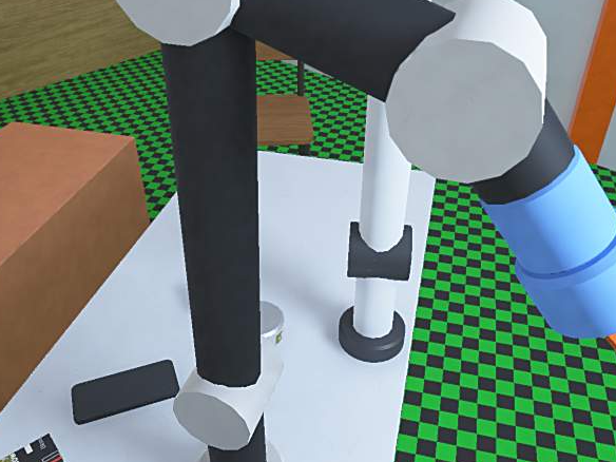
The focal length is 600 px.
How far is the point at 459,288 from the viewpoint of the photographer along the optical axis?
7.417 ft

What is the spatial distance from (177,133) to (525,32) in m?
0.243

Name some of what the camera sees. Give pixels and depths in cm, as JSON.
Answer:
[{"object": "phone", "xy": [123, 391], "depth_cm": 86.8}]

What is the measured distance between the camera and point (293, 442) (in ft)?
2.663

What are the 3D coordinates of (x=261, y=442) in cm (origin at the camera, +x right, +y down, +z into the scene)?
(-5.3, 23.9, 68.3)

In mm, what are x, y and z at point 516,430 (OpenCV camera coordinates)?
(606, 582, 1760)

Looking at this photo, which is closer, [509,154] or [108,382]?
[509,154]

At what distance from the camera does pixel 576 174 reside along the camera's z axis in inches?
14.42

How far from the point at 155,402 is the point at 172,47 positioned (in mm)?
603

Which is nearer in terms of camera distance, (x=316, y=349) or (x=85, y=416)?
(x=85, y=416)

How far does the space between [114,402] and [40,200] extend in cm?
107.2

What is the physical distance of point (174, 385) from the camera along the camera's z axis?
87.8cm

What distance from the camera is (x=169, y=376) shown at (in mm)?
892

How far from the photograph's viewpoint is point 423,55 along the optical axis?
0.324 metres

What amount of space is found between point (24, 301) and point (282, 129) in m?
1.116

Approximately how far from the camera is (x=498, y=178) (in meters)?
0.368

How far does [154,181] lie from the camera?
286.8 cm
